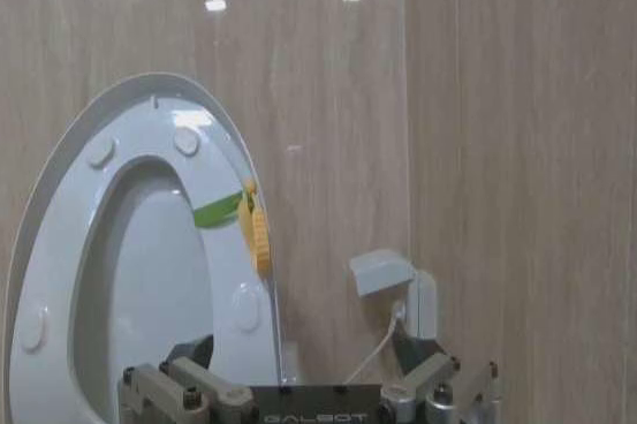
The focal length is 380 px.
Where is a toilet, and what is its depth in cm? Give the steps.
Pixel: (142, 255)
Opposite edges: (9, 283), (276, 298)
Size in the image = √((276 - 9)² + (298 - 283)²) = 267 px
Actual size ≈ 36.5 cm
Depth = focal length · actual size / size in the image = 380 · 36.5 / 267 = 51.9 cm
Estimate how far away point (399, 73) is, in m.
0.790
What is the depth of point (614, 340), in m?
0.304
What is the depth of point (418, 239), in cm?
75.2
